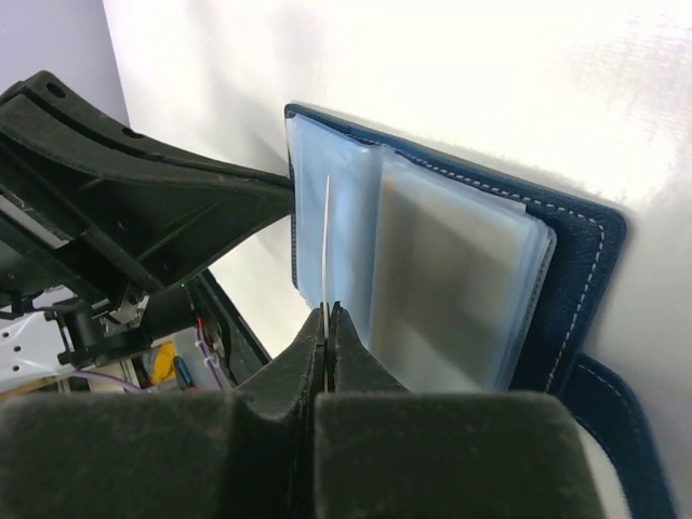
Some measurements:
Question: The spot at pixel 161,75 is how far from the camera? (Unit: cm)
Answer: ~38.4 centimetres

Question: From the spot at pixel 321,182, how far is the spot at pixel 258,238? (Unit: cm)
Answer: ~12.7 centimetres

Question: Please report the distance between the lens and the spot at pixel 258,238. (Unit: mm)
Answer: ~295 millimetres

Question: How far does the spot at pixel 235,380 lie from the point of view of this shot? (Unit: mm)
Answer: ~482 millimetres

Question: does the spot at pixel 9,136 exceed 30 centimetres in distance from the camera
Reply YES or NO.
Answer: NO

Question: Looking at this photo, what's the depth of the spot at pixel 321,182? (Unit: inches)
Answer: ~7.1 inches

